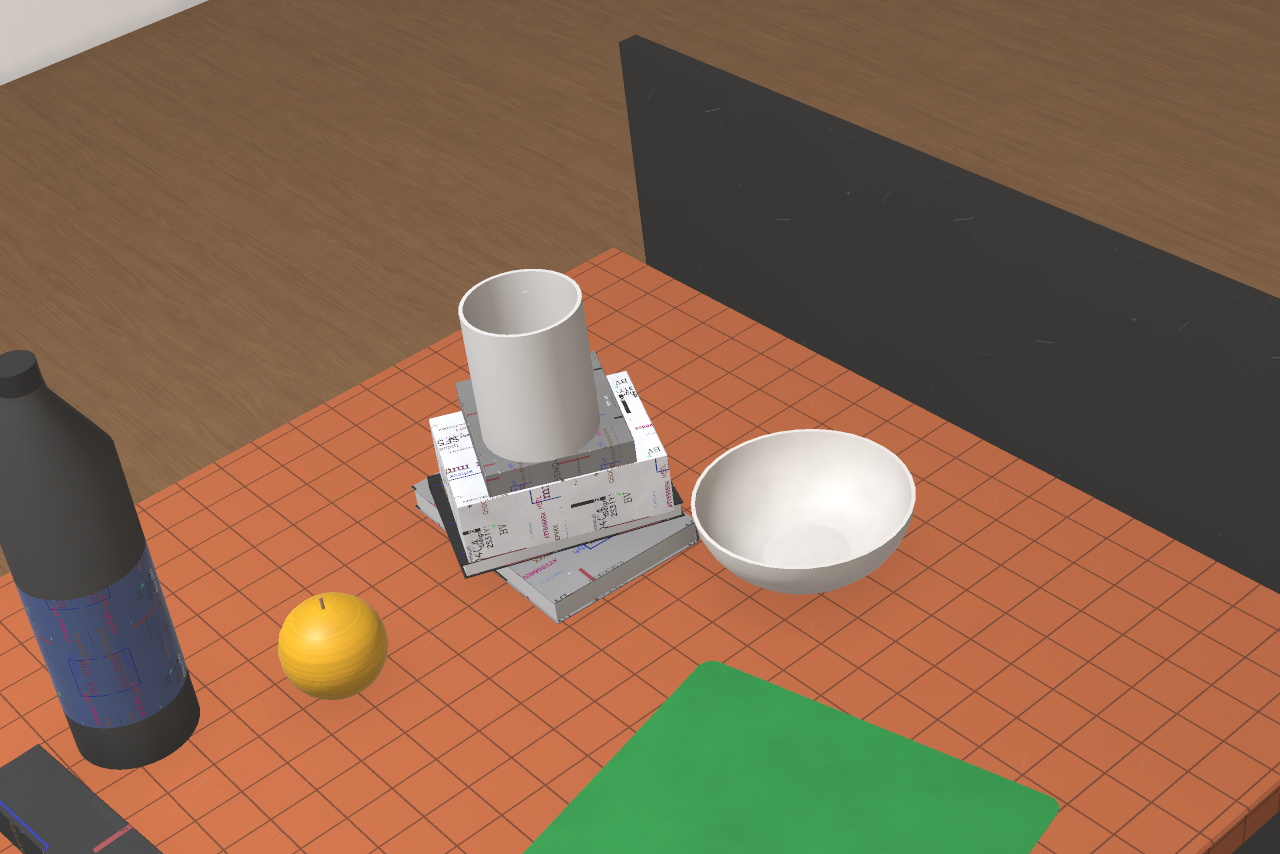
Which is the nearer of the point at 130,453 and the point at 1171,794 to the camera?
the point at 1171,794

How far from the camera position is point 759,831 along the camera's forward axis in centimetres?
129.9

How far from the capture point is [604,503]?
149.6 centimetres

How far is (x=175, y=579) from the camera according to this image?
1.571 meters

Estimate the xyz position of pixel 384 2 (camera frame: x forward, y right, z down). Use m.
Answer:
(4.480, -0.561, -0.932)

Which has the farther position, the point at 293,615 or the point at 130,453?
the point at 130,453

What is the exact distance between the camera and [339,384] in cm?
328.6

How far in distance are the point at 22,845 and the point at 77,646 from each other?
136mm

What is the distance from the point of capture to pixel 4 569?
2990 mm

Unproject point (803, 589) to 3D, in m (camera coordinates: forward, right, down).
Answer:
(1.436, 0.115, 0.114)

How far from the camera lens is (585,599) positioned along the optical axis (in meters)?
1.491

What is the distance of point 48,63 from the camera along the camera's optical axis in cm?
440.0

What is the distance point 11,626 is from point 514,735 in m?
0.424

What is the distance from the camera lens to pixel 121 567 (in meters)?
1.325

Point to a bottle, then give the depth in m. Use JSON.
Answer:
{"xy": [88, 577], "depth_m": 1.311}

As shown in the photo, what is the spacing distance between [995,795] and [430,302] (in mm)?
2276

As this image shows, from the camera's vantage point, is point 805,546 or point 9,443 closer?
point 9,443

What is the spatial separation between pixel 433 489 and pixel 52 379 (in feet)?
6.557
